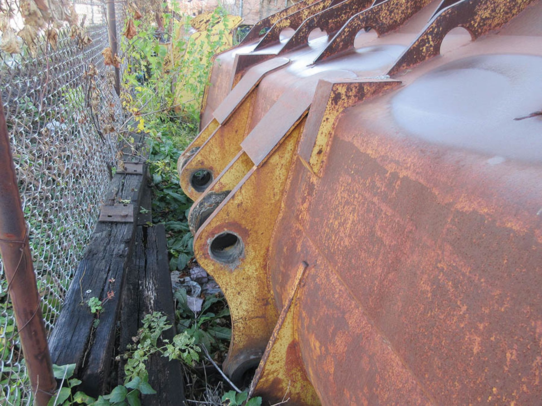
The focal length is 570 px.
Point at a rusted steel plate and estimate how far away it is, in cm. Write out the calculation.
Location: (246, 255)
Edge pixels: (233, 376), (302, 121)
Span in pixels = √((302 - 233)² + (376 - 121)²) = 264 px
Physical span ≈ 108.5 cm
Distance from the camera = focal length · physical span / span in pixels = 570 · 108.5 / 264 = 234.3 cm
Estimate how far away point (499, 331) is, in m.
1.35
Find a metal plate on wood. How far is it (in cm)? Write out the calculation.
Location: (117, 213)
Edge pixels: (100, 214), (133, 213)
Span in pixels = √((133 - 100)² + (214 - 213)²) = 33 px
Physical span ≈ 19.4 cm
Distance from the camera = focal length · physical span / span in pixels = 570 · 19.4 / 33 = 335.1 cm
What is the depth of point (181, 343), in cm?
253.5
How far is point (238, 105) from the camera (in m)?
2.94
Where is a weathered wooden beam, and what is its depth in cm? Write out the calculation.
Location: (98, 284)
Edge pixels: (80, 387), (127, 174)
Span in pixels = √((127 - 80)² + (387 - 174)²) = 218 px
Physical span ≈ 97.5 cm
Distance from the camera = focal length · physical span / span in pixels = 570 · 97.5 / 218 = 254.9 cm
